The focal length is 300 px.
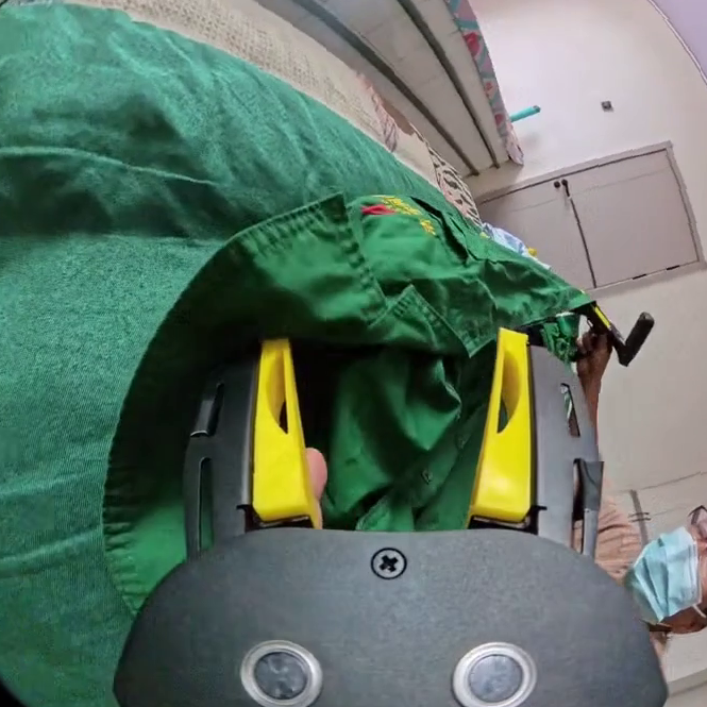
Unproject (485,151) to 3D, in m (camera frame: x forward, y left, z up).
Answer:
(2.082, -1.106, 1.776)

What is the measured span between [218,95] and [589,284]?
10.497 ft

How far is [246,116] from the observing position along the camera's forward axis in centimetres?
22.7

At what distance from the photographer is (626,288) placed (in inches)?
80.79

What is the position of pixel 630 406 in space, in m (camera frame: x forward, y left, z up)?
(2.195, -2.809, -0.606)

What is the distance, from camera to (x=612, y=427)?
2.345m

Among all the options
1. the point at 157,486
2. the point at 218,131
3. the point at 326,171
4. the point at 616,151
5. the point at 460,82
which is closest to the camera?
the point at 157,486

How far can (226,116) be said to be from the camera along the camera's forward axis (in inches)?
8.23

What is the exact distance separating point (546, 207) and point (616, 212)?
2.329 feet

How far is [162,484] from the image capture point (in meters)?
0.150

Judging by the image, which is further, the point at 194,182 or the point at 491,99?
the point at 491,99

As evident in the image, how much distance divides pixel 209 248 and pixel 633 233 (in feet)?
10.982

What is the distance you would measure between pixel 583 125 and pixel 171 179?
3.465 m

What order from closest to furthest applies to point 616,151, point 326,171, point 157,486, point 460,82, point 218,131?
point 157,486
point 218,131
point 326,171
point 460,82
point 616,151

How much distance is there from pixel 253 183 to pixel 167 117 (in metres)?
0.100

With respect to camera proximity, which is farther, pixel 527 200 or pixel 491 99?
pixel 527 200

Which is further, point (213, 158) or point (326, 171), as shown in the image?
point (326, 171)

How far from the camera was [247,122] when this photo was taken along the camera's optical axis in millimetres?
229

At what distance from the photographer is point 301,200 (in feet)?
0.964

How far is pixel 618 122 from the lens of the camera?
5.093 ft

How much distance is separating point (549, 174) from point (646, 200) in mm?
1035

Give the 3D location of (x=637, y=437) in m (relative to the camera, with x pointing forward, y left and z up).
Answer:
(2.195, -2.976, -0.973)

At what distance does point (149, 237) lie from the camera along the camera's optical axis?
178 mm
